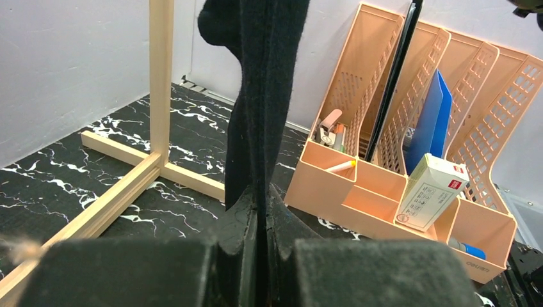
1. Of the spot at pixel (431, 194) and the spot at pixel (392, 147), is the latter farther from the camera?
yes
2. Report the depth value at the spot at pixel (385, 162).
about 22.0 inches
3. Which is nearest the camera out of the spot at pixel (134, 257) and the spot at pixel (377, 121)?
the spot at pixel (134, 257)
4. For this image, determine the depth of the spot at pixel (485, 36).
about 20.3 inches
